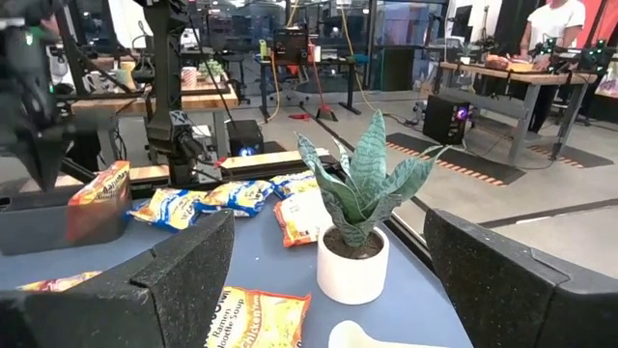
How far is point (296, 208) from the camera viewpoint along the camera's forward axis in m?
0.562

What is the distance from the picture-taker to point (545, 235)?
1.911 m

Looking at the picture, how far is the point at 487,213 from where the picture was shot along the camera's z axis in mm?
2142

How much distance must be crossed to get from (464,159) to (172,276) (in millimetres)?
3295

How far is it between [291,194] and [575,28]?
3517mm

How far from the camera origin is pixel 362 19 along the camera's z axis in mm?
4470

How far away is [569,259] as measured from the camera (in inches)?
67.52

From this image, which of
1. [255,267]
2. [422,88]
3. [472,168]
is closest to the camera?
[255,267]

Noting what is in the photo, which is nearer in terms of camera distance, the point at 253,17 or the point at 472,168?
the point at 472,168

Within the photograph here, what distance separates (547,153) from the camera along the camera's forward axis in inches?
122.65

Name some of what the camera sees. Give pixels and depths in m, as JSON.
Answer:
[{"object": "dark bin", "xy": [58, 221], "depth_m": 0.500}, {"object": "orange packet", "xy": [98, 196], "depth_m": 0.507}]

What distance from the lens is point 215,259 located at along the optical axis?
8.9cm

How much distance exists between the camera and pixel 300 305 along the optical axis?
0.379 metres

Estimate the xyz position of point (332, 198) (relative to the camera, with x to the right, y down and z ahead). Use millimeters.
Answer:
(33, 35, 400)

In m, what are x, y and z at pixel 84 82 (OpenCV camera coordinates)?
(-1.107, -0.439, 1.549)

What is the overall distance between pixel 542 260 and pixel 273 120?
4.010 meters

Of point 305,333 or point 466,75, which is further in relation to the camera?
point 466,75

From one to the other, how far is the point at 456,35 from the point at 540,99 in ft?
4.262
